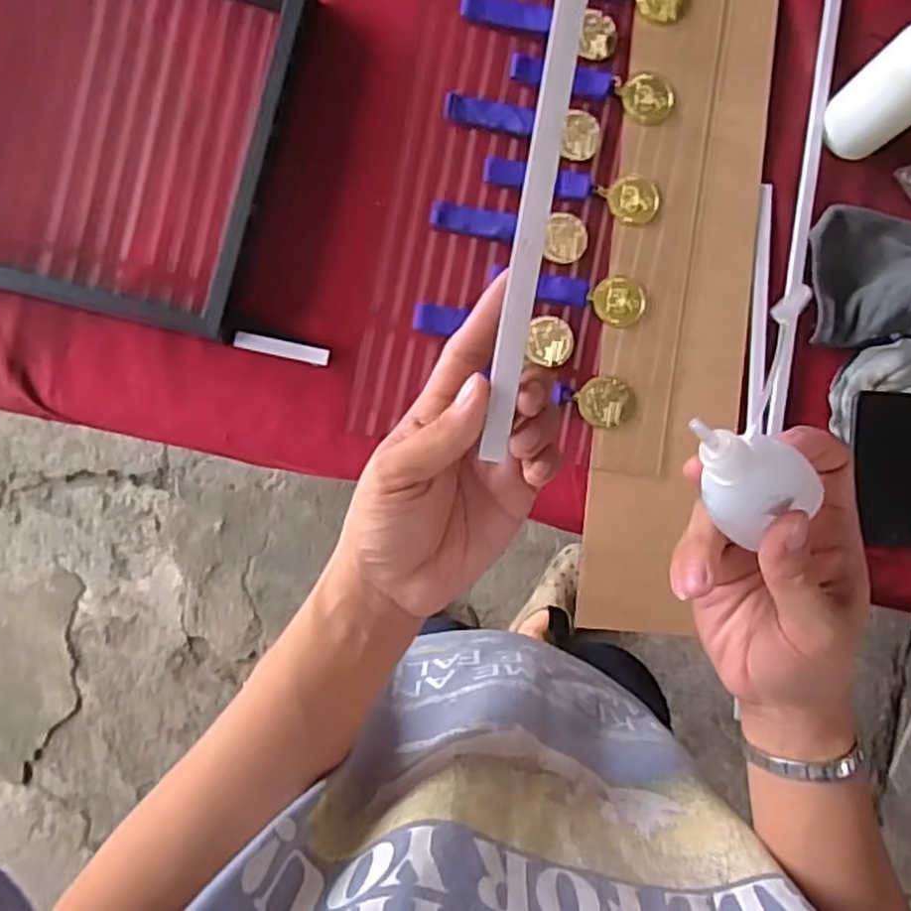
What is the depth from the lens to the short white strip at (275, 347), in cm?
67.7
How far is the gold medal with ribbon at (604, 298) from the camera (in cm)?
72.0
